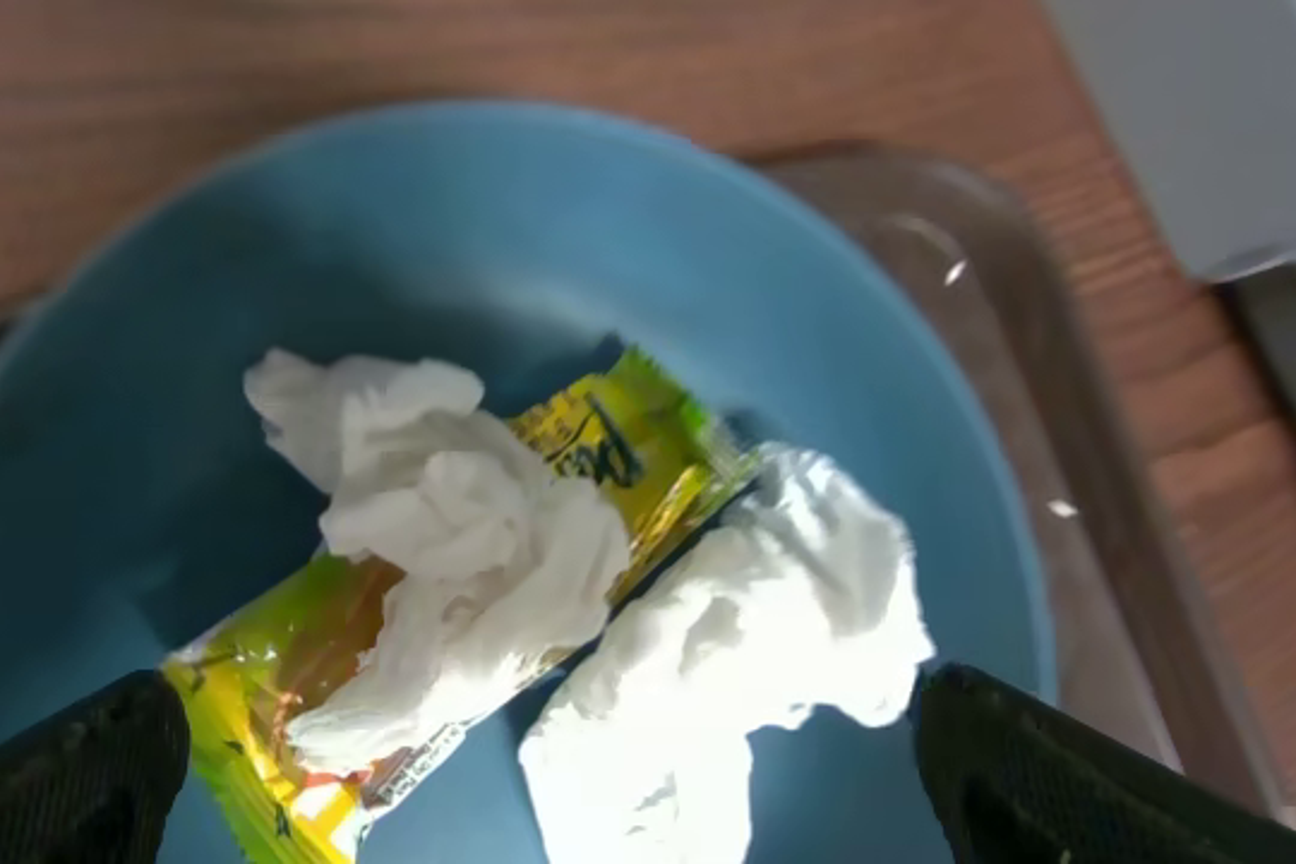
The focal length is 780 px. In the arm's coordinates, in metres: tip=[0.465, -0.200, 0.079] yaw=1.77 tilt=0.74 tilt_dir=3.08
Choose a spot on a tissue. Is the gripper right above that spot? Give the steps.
Tissue: at (442, 519)
Where the gripper would land: (475, 685)
Offset right in the picture ≈ -0.008 m
Offset up in the picture ≈ 0.028 m
Picture right, in the arm's axes = (cos(yaw), sin(yaw)) = (cos(1.77), sin(1.77)) = (-0.198, 0.980)
Picture up, in the arm's axes = (-sin(yaw), cos(yaw)) = (-0.980, -0.198)
Move = offset right · picture right + offset up · picture up = -0.008 · (-0.198, 0.980) + 0.028 · (-0.980, -0.198) = (-0.026, -0.013) m
Goal = tip + move = (0.465, -0.200) + (-0.026, -0.013) = (0.439, -0.213) m
Length of the move = √((-0.026)² + (-0.013)²) = 0.029 m
Lined up (within 0.02 m)? 0.029 ≥ 0.02, so no
